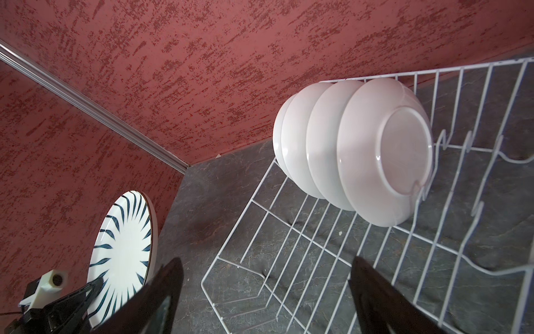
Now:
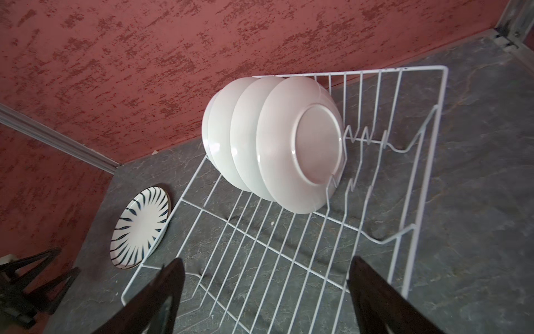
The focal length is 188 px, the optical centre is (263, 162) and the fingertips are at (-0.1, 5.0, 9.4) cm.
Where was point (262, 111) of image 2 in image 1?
[343, 115]
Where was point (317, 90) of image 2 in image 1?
[401, 92]
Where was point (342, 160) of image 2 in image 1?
[431, 169]
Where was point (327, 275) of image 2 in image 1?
[415, 300]
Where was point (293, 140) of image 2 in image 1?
[378, 146]
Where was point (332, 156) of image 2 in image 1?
[420, 164]
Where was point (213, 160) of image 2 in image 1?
[284, 164]
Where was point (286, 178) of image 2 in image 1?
[368, 186]
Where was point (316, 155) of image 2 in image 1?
[402, 163]
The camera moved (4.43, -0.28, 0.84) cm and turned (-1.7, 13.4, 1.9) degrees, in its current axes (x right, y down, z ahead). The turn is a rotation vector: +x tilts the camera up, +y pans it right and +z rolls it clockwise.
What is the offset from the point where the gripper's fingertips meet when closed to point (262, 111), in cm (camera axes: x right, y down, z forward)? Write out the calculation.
Same point in image 1: (343, 115)
Lens distortion: small
Without the rotation = (343, 115) rotated by (1.7, -13.4, -1.9) degrees = (294, 111)
Disparity in x = 294 - 262 = 32 px
Pixels from centre = 294 - 263 = 31 px
Depth = (focal length * move right - pixels from centre * move ahead) / disparity = (188 * 4.43 - 31 * 0.84) / 32 = (832.84 - 26.04) / 32 = 806.8 / 32 = 25.2 cm
Right of the camera ≈ -0.2 cm
Down from the camera ≈ -6.4 cm
From the fingertips = (right, down, depth) - fingertips = (-0.2, -6.4, 25.2) - (-0.1, 5.0, 9.4) = (-0.1, -11.4, 15.8) cm
Between the fingers? no
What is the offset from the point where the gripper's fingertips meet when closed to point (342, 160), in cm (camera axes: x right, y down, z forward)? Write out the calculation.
Same point in image 1: (431, 169)
Lens distortion: small
Without the rotation = (431, 169) rotated by (1.7, -13.4, -1.9) degrees = (365, 159)
Disparity in x = 365 - 342 = 23 px
Pixels from centre = 365 - 263 = 102 px
Depth = (focal length * move right - pixels from centre * move ahead) / disparity = (188 * 4.43 - 102 * 0.84) / 23 = (832.84 - 85.68) / 23 = 747.16 / 23 = 32.5 cm
Right of the camera = (x - centre x) * depth / focal length = (342 - 263) * 32.5 / 188 = 13.7 cm
Down from the camera = (y - centre y) * depth / focal length = (160 - 162) * 32.5 / 188 = -0.3 cm
From the fingertips = (right, down, depth) - fingertips = (13.7, -0.3, 32.5) - (-0.1, 5.0, 9.4) = (13.8, -5.3, 23.1) cm
Between the fingers? no
